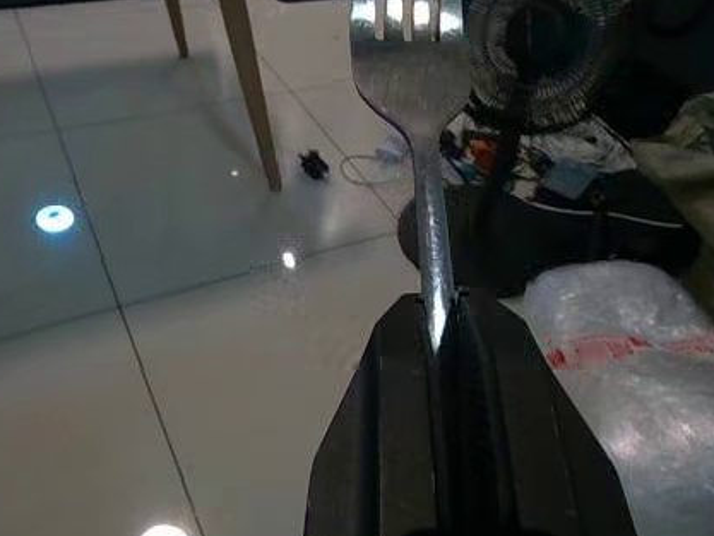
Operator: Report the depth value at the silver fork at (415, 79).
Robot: Approximately 13.2 cm
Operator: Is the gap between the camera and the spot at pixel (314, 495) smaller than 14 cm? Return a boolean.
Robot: True
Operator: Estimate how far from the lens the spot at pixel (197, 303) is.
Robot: Approximately 112.5 cm
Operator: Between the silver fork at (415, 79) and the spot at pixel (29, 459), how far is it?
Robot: Approximately 92.7 cm
